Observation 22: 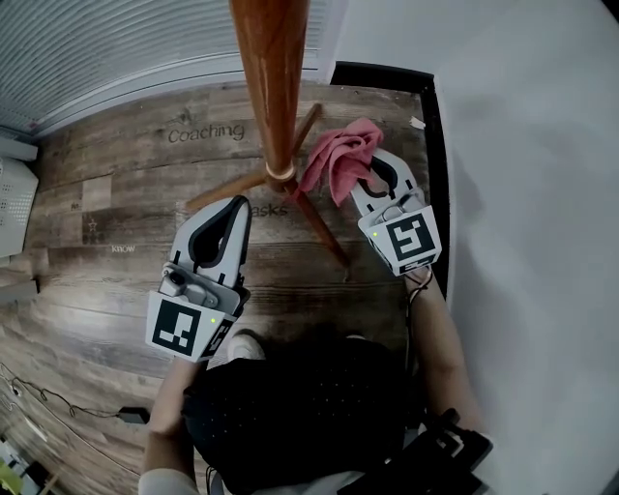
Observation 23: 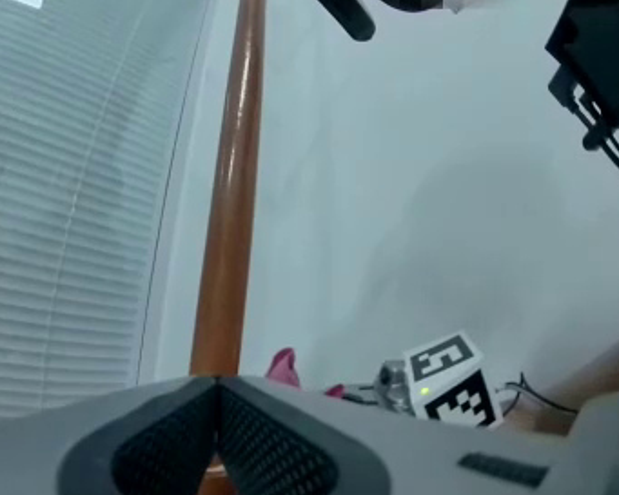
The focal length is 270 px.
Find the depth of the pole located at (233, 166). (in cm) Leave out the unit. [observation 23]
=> 17
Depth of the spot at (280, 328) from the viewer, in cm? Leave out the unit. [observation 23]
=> 37
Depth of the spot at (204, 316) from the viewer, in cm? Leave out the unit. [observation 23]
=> 15
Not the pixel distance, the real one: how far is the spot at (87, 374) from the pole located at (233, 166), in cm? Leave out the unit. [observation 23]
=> 41
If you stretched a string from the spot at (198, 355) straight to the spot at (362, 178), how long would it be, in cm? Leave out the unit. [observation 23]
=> 32
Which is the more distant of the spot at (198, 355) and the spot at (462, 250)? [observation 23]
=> spot at (462, 250)
